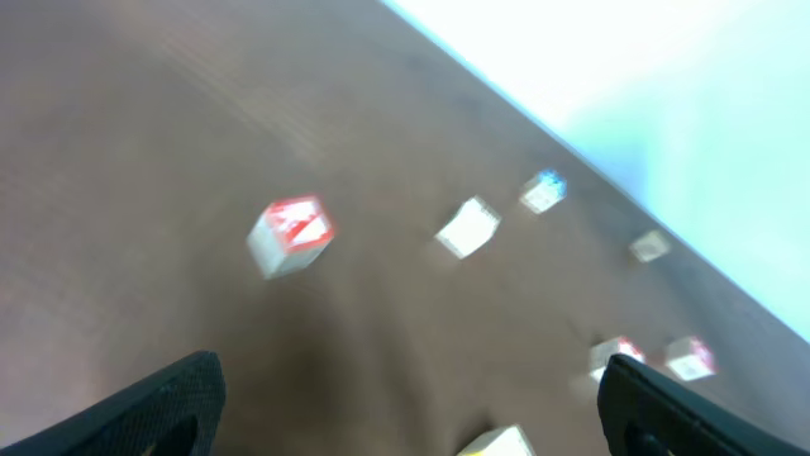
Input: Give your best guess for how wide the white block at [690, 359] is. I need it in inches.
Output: 1.8 inches
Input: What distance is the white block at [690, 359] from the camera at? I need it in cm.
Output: 42.4 centimeters
